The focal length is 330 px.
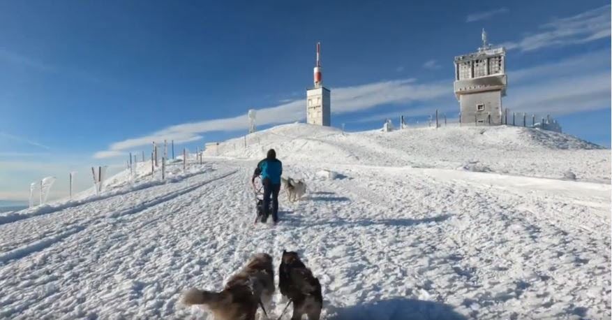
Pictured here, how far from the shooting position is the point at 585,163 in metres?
20.7

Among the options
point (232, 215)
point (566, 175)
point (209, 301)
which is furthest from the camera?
point (566, 175)

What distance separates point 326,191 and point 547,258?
28.8ft

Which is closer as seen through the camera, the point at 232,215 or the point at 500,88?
the point at 232,215

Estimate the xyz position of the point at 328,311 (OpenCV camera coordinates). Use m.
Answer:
(0.24, 1.62, 3.58)

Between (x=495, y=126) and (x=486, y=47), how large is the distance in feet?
38.0

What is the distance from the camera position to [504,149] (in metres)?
31.2

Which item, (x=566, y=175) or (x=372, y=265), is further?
(x=566, y=175)

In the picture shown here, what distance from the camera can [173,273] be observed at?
4.82m

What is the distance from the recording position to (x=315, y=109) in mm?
71562

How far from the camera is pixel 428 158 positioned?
26734 mm

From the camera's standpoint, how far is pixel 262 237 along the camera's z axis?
22.4 feet

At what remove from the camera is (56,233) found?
24.3 feet

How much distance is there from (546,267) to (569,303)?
45.0 inches

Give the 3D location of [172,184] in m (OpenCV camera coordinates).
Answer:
(-6.85, 1.27, 17.16)

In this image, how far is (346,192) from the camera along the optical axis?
515 inches

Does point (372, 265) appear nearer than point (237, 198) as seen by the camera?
Yes

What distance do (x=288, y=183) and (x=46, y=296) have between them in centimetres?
742

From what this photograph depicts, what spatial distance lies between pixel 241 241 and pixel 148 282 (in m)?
2.21

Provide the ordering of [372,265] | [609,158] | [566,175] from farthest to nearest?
[609,158] > [566,175] > [372,265]

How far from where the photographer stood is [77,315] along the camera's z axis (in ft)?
12.1

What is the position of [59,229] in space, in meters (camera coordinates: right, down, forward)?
(-5.77, 1.63, 7.82)

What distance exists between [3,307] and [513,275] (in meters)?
6.35
